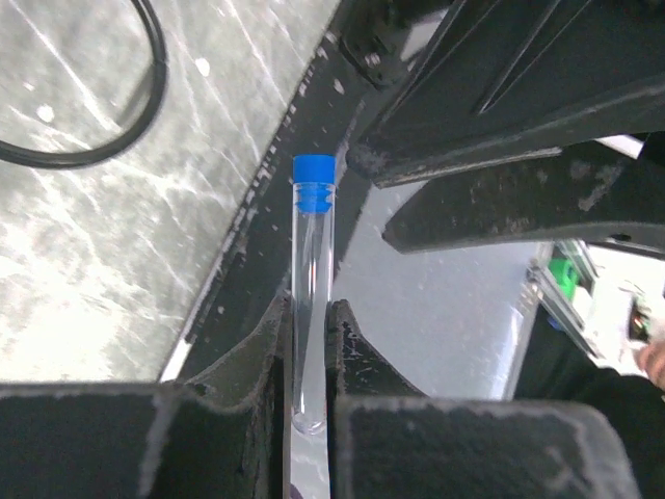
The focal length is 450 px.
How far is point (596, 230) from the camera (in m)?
0.152
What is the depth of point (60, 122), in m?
0.254
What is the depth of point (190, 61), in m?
0.304
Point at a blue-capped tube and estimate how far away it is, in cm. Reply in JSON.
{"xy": [313, 165], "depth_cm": 13.2}
